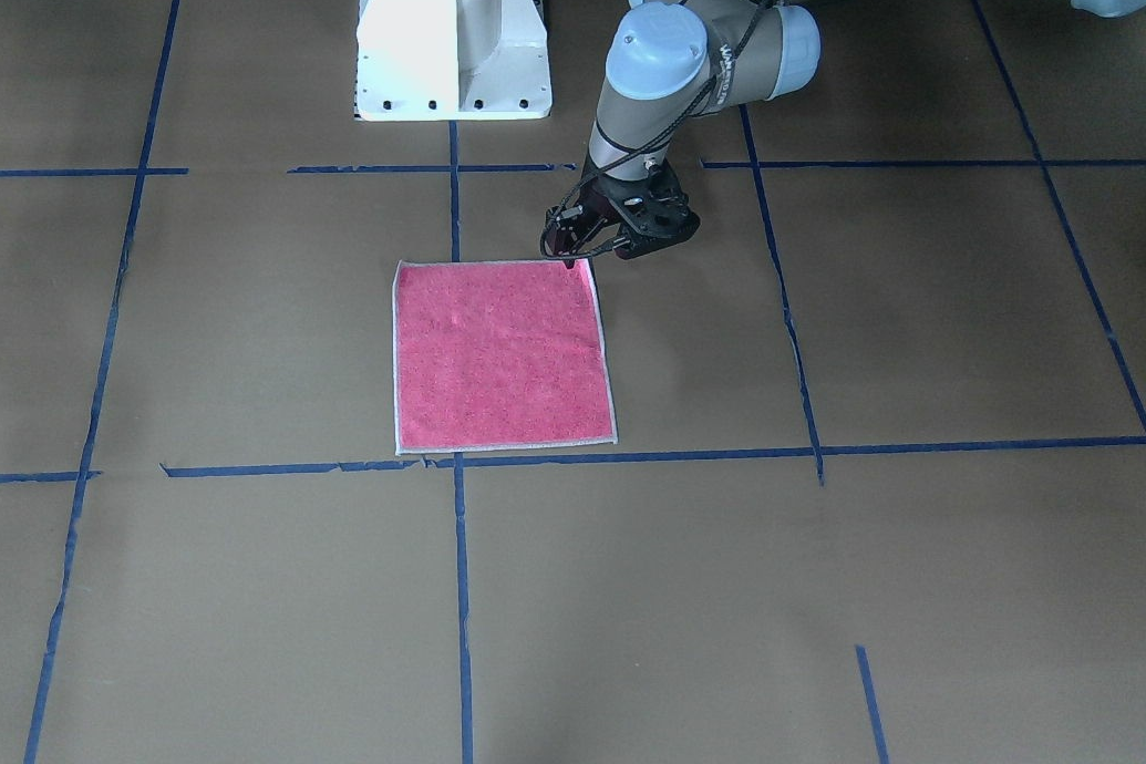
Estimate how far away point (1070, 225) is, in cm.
100.8
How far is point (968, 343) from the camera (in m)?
0.92
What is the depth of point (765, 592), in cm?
79.0
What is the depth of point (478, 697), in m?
0.74
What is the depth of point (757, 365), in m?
0.90
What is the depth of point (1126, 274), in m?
0.97
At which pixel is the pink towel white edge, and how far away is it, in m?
(489, 355), 0.886 m
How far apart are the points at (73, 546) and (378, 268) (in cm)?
44.2
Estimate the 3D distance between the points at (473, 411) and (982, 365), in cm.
61.2
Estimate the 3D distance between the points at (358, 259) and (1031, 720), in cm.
86.8
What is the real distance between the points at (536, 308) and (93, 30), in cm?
74.8
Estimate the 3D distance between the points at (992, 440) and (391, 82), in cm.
86.8
